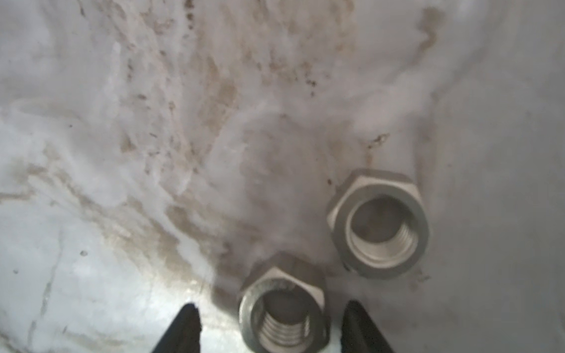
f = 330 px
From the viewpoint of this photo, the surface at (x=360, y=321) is 90 mm away.
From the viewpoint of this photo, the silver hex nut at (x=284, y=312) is 105 mm away.
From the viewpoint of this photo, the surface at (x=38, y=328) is 124 mm away.
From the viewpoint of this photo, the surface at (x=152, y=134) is 103 mm away.
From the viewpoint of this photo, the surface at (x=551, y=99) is 84 mm away.
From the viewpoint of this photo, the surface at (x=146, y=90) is 101 mm away.
